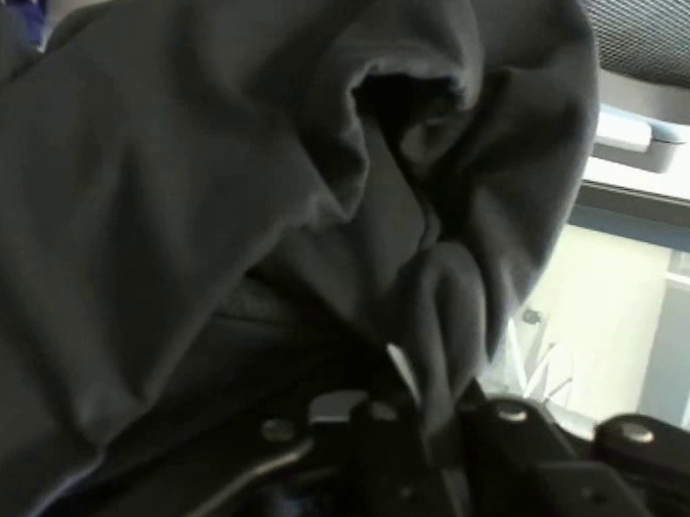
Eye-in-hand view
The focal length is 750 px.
The camera is separated from the garment near [183, 174] by 12.7 cm.
Between the point at [397, 479] and the point at [326, 135], the one that lies farther from the camera is the point at [326, 135].
The distance from the camera to the point at [684, 302] is 275.4 cm.
Measured from the camera, the point at [49, 308] is 12.2 cm away.
The point at [359, 281] is at a depth of 13.6 cm.
Taking depth into account, the point at [397, 479] and the garment near [183, 174] are 6.2 cm apart.
The distance from the point at [359, 281] to the point at [49, 308] is 5.4 cm.
